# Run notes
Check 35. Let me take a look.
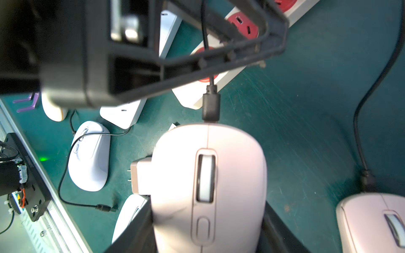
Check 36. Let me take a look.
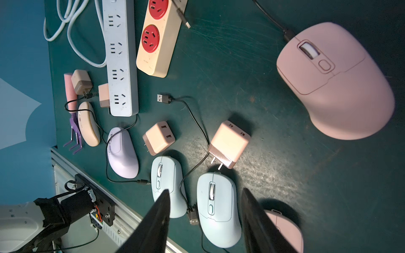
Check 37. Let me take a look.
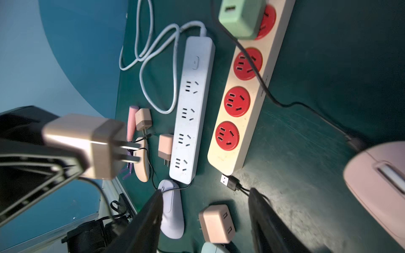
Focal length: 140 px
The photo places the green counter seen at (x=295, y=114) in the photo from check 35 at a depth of 6.0 inches.
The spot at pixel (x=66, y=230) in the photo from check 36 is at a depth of 13.7 inches.
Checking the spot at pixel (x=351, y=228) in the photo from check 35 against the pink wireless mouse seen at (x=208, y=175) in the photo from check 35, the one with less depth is the pink wireless mouse seen at (x=208, y=175) in the photo from check 35.
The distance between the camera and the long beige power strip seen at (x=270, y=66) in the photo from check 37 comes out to 6.3 inches.
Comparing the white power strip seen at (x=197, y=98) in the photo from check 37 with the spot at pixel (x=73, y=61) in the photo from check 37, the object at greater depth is the spot at pixel (x=73, y=61) in the photo from check 37.
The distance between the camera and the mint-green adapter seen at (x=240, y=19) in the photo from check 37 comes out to 5.3 inches.
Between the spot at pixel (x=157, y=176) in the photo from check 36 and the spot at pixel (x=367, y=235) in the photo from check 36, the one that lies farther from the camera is the spot at pixel (x=157, y=176) in the photo from check 36.
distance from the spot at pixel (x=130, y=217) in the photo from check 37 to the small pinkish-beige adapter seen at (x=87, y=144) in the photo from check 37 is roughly 17.8 inches
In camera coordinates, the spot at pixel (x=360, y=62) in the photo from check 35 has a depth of 5.4 inches.
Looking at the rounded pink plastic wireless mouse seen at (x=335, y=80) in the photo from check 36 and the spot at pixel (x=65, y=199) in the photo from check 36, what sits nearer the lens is the rounded pink plastic wireless mouse seen at (x=335, y=80) in the photo from check 36.
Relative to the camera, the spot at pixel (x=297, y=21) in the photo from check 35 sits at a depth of 6.0 inches.
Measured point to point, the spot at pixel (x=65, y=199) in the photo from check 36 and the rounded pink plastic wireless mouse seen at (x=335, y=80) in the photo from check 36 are 22.7 inches apart.
